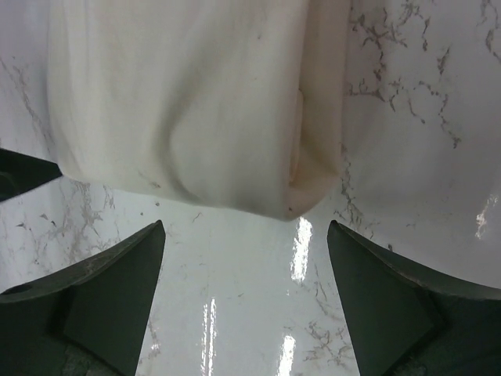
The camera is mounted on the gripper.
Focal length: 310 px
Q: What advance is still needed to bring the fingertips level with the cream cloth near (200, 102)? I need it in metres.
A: 0.022 m
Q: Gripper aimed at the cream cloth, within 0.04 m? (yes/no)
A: No
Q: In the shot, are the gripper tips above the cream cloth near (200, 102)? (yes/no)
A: No
